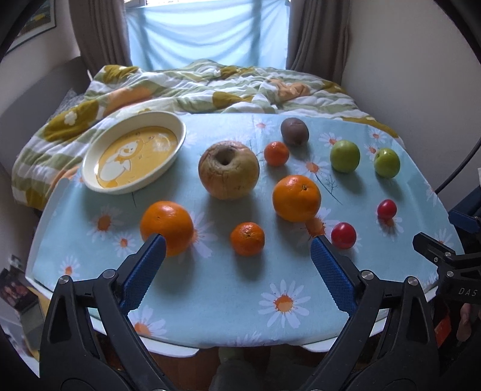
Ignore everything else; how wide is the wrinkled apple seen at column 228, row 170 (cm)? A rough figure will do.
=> Around 7 cm.
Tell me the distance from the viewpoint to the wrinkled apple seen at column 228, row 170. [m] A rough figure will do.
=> Around 0.20 m.
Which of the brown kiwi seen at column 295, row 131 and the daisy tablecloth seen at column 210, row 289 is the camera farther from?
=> The brown kiwi.
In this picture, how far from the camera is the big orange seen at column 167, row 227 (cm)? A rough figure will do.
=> Around 16 cm.
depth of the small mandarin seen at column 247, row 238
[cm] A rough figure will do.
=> Around 18 cm.
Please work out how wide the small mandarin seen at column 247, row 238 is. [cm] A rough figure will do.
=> Around 4 cm.
